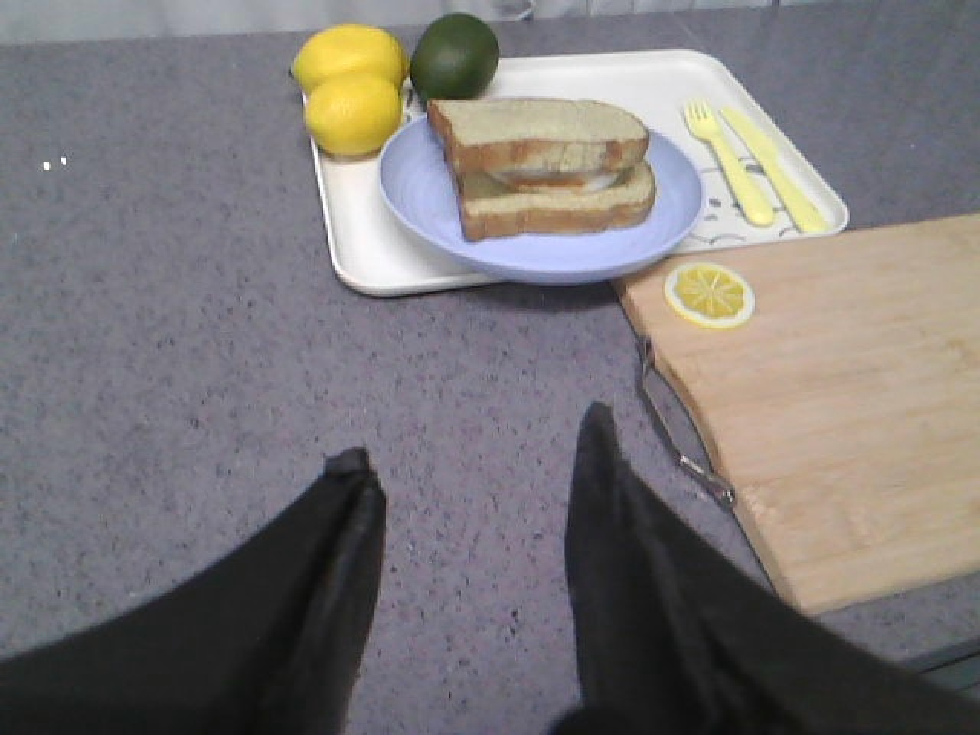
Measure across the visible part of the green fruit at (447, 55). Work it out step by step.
Actual size ≈ 6.8 cm
Edges: (412, 55), (498, 55)
Size in pixels = 498 - 412 = 86 px
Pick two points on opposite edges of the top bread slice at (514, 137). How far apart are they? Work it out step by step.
Actual size ≈ 13.5 cm
Edges: (440, 137), (648, 137)
Size in pixels = 648 - 440 = 208 px
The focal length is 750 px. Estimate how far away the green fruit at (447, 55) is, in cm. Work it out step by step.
Depth = focal length * actual size / size in pixels = 750 * 6.8 / 86 = 59.3 cm
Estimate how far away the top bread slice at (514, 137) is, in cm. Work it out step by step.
Depth = focal length * actual size / size in pixels = 750 * 13.5 / 208 = 48.7 cm
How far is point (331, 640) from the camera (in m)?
0.09
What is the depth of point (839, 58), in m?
0.74
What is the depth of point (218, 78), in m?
0.63
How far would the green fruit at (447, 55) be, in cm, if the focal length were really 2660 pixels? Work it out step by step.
Depth = focal length * actual size / size in pixels = 2660 * 6.8 / 86 = 210.3 cm
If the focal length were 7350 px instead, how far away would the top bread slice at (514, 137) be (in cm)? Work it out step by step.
Depth = focal length * actual size / size in pixels = 7350 * 13.5 / 208 = 477.0 cm
